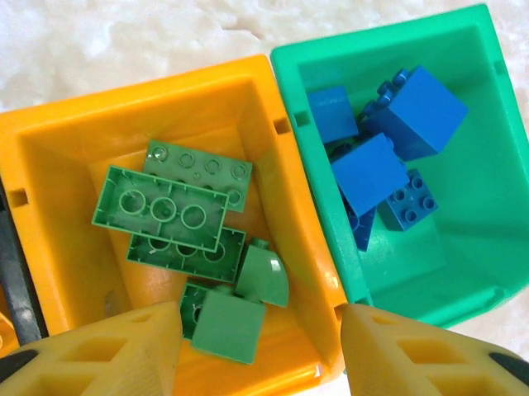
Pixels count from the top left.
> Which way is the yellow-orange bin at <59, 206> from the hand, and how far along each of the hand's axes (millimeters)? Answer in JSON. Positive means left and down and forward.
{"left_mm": 91, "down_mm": -6, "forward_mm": 59}
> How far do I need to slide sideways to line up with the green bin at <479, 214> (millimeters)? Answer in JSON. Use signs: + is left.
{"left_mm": -135}
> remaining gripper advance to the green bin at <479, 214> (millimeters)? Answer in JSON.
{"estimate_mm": 107}
